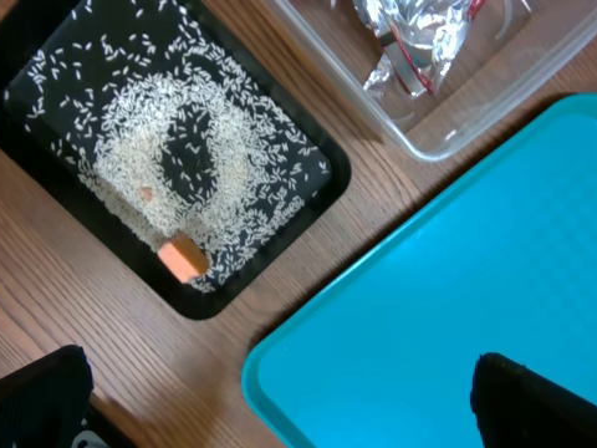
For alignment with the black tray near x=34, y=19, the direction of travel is left.
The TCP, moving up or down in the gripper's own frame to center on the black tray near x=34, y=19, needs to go 7.9 cm up.
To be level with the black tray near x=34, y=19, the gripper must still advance 27.3 cm.
